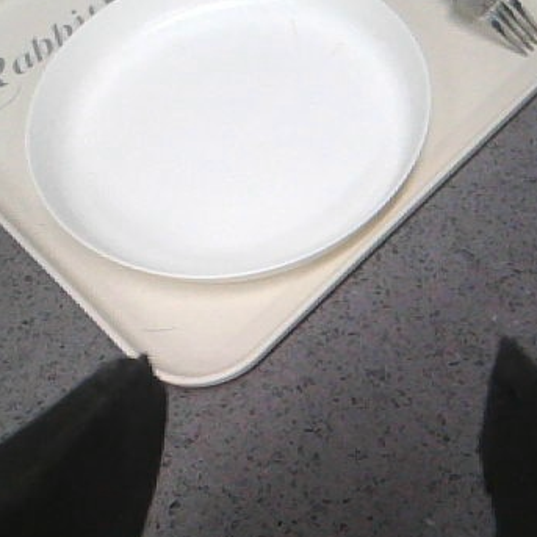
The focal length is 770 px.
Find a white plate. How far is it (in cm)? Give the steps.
Pixel: (230, 119)
Endpoints: (28, 121), (428, 121)
Apparent size = 428 − 28 = 400 px
Physical size ≈ 18.2 cm
Distance from the camera = focal length × physical size / apparent size = 770 × 18.2 / 400 = 35.0 cm
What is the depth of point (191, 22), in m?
0.396
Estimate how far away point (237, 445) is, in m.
0.289
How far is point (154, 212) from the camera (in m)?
0.341
